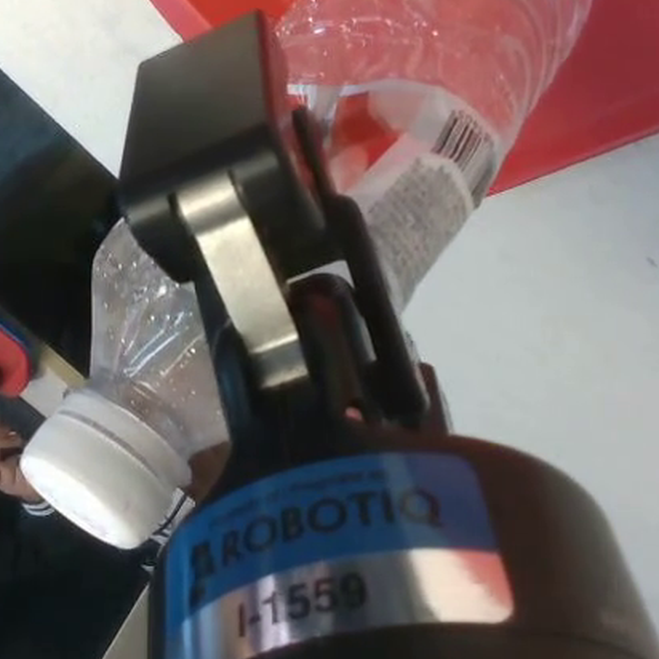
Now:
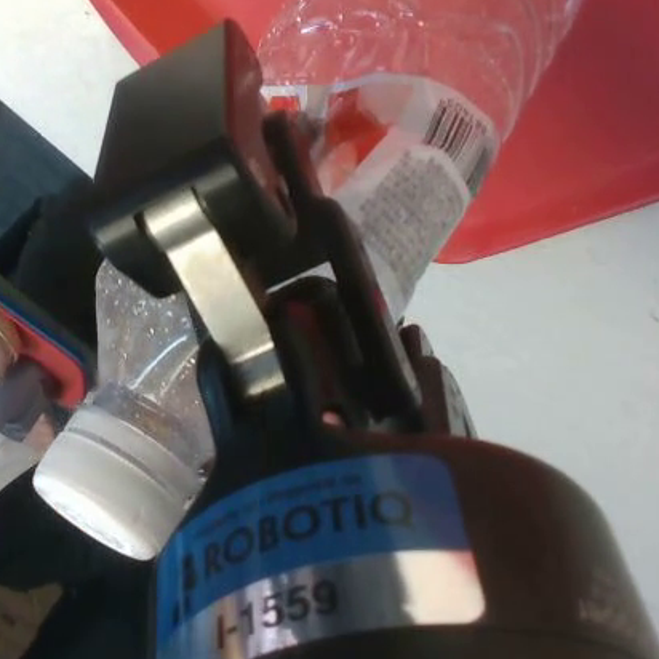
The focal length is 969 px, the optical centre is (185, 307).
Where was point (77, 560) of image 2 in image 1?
[6, 561]
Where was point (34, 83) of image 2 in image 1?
[13, 22]
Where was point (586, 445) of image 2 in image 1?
[565, 408]
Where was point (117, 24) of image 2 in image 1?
out of view
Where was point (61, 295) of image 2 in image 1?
[1, 284]
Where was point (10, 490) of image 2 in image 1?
out of view
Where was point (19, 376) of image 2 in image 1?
out of view
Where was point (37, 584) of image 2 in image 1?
out of view
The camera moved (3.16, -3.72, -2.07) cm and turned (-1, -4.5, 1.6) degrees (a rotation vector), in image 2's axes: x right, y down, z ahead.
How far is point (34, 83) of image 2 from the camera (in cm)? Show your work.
Match in image 1: (13, 22)
Lens distortion: small
Without the rotation = (13, 22) rotated by (1, 4.5, -1.6) degrees = (82, 11)
Parallax in y = 11 − 83 = -72 px
Pixels from centre = 11 − 307 = -296 px
Depth = (focal length × move down − pixels from centre × move ahead) ÷ parallax = (969 × (-3.72) − (-296) × (-2.07)) ÷ (-72) = (-3604.68 − 612.72) ÷ (-72) = -4217.4 ÷ (-72) = 58.6 cm
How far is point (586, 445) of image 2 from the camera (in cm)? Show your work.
Match in image 1: (565, 408)
Lens distortion: small
Without the rotation = (565, 408) rotated by (1, 4.5, -1.6) degrees = (658, 382)
Parallax in x = 658 − 586 = 72 px
Pixels from centre = 658 − 185 = 473 px
Depth = (focal length × move right − pixels from centre × move ahead) ÷ parallax = (969 × 3.16 − 473 × (-2.07)) ÷ 72 = (3062.04 − (-979.11)) ÷ 72 = 4041.15 ÷ 72 = 56.1 cm
